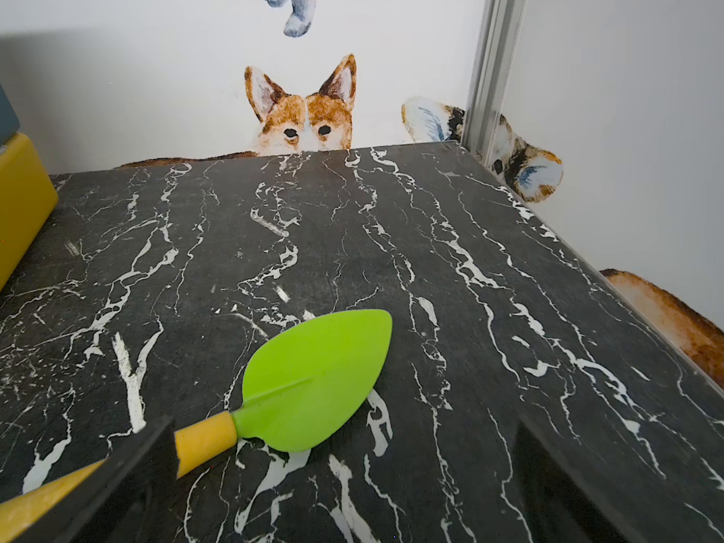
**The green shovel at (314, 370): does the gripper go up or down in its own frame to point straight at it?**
It's down.

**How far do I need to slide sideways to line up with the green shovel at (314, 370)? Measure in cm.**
Roughly 2.1 cm to the left.

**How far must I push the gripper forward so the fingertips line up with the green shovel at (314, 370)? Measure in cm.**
9.6 cm ahead.

